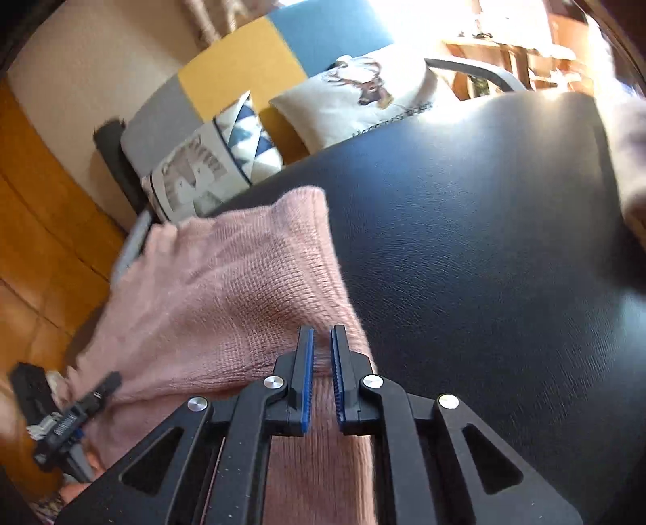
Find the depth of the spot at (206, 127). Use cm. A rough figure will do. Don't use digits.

Sixty-three centimetres.

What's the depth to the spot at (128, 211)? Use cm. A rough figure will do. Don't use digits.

One hundred nine centimetres.

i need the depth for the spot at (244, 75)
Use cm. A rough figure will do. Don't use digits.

Sixty centimetres.

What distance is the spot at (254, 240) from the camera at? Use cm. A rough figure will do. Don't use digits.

Eighteen centimetres.

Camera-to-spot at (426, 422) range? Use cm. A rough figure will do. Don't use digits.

Six centimetres.

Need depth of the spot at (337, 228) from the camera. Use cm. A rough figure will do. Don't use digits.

Twenty-one centimetres.

